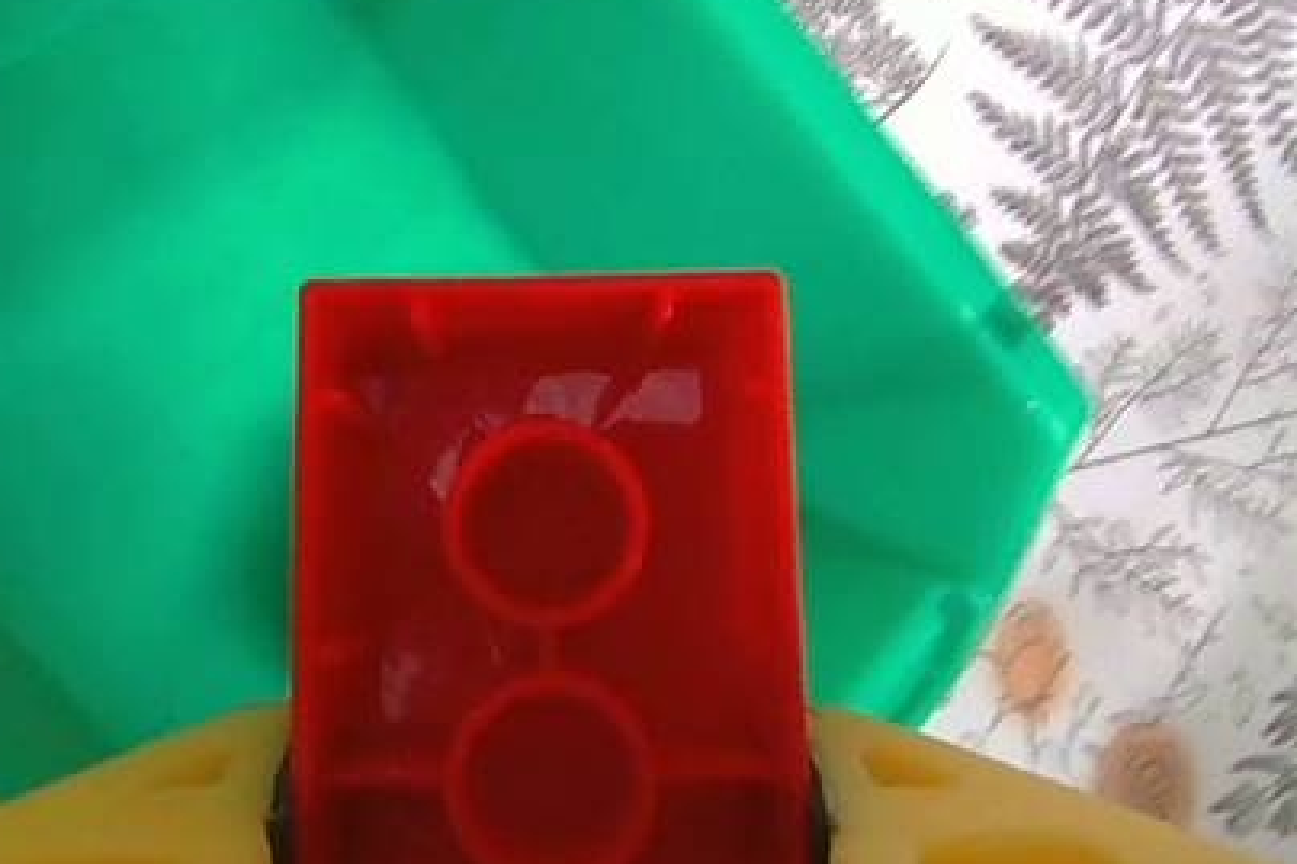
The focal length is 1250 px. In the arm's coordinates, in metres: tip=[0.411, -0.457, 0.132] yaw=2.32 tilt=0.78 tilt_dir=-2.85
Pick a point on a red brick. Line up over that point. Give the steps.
Red brick: pixel (547, 602)
Where the gripper would land: (548, 771)
Gap right in the picture ≈ -0.009 m
Gap up in the picture ≈ 0.012 m
Picture right, in the arm's axes = (cos(yaw), sin(yaw)) = (cos(2.32), sin(2.32)) = (-0.681, 0.732)
Picture up, in the arm's axes = (-sin(yaw), cos(yaw)) = (-0.732, -0.681)
Move = gap right × picture right + gap up × picture up = -0.009 × (-0.681, 0.732) + 0.012 × (-0.732, -0.681) = (-0.003, -0.015) m
Target = tip + move = (0.411, -0.457) + (-0.003, -0.015) = (0.408, -0.472) m
Length of the move = √((-0.003)² + (-0.015)²) = 0.015 m
Lined up before the move (within 0.02 m)? 0.015 < 0.02, so yes
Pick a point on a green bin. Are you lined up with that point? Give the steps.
Green bin: pixel (130, 88)
Where the gripper would land: (548, 771)
Gap right in the picture ≈ -0.027 m
Gap up in the picture ≈ 0.092 m
Picture right, in the arm's axes = (cos(yaw), sin(yaw)) = (cos(2.32), sin(2.32)) = (-0.681, 0.732)
Picture up, in the arm's axes = (-sin(yaw), cos(yaw)) = (-0.732, -0.681)
Move = gap right × picture right + gap up × picture up = -0.027 × (-0.681, 0.732) + 0.092 × (-0.732, -0.681) = (-0.049, -0.082) m
Target = tip + move = (0.411, -0.457) + (-0.049, -0.082) = (0.362, -0.539) m
Length of the move = √((-0.049)² + (-0.082)²) = 0.096 m
Lined up (within 0.02 m)? 0.096 ≥ 0.02, so no
